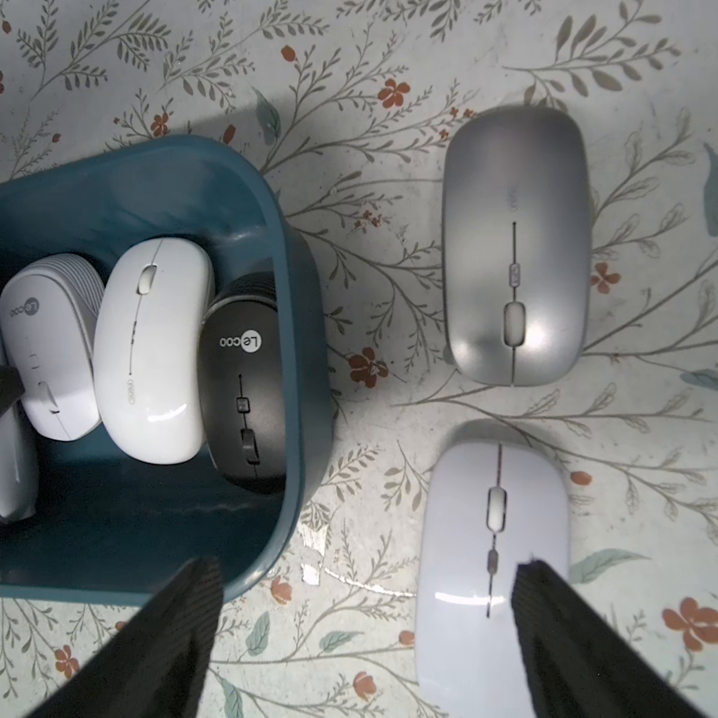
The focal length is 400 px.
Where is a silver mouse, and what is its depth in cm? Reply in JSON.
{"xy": [517, 198], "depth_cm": 15.8}
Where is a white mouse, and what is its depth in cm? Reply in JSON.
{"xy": [158, 290], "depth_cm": 19.6}
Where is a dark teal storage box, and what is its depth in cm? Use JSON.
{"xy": [126, 517], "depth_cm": 22.3}
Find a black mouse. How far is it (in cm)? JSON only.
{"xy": [238, 352], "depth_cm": 17.7}
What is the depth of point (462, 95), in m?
0.188
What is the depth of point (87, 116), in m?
0.247
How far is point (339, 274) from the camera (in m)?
0.203
